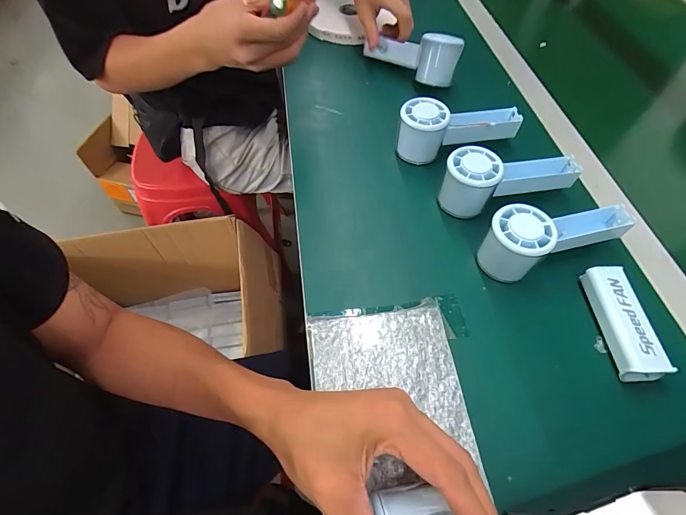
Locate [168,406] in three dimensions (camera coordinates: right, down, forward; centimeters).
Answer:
(-15.5, 13.3, 32.6)

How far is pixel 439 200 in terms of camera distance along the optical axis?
0.427 m

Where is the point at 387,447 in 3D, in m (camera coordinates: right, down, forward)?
(0.026, 0.112, 0.215)

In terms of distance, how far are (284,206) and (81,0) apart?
95.0cm

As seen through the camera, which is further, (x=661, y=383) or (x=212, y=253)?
(x=212, y=253)

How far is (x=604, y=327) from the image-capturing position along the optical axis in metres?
0.333

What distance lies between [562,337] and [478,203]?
0.523 ft

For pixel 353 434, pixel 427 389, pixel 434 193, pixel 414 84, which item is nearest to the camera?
pixel 353 434

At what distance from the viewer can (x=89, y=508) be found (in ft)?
1.118

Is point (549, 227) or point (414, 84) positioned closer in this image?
point (549, 227)

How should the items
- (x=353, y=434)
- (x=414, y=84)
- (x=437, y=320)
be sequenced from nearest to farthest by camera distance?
(x=353, y=434) → (x=437, y=320) → (x=414, y=84)

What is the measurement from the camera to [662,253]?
37.9 centimetres

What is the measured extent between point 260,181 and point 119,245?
13.58 inches

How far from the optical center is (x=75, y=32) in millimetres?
449

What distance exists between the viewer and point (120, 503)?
35.5 centimetres

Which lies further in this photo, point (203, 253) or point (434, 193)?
point (203, 253)

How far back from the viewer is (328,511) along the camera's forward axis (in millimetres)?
213

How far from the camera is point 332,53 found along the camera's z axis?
0.610 meters

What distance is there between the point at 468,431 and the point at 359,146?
0.356 metres

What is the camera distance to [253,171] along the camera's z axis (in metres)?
0.739

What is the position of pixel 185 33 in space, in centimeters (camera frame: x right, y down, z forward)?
(-17.9, -25.4, 41.5)

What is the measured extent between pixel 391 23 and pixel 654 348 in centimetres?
55.4

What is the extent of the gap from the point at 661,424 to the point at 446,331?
0.187 m
